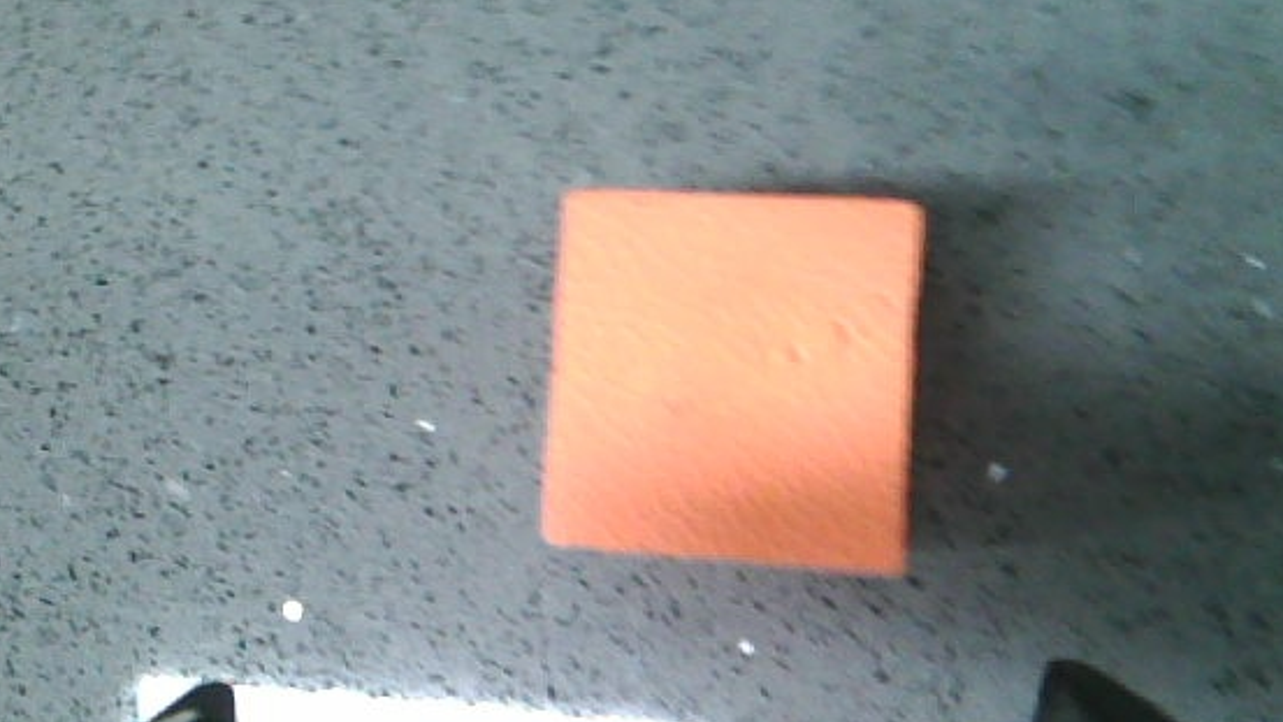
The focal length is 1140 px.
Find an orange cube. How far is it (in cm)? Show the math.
Pixel: (731, 374)
Opposite edges: (723, 558), (742, 196)
Span in the image = √((742 - 723)² + (558 - 196)²) = 362 px
Real span ≈ 6.1 cm
Distance = focal length × real span / span in the image = 1140 × 6.1 / 362 = 19.2 cm
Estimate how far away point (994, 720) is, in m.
0.24
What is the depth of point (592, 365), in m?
0.20
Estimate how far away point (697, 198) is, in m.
0.19
